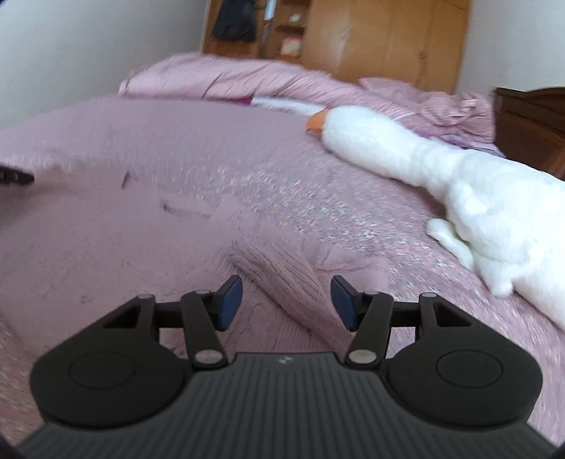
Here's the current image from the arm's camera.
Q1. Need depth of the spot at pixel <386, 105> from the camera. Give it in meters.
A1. 0.945 meters

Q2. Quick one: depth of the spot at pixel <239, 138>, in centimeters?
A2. 54.5 centimeters

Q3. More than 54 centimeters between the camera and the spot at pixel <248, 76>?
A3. Yes

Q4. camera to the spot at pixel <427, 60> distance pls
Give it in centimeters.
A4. 201.8 centimeters

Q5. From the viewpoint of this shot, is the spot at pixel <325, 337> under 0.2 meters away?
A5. Yes

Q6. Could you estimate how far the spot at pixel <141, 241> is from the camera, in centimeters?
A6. 22.6 centimeters

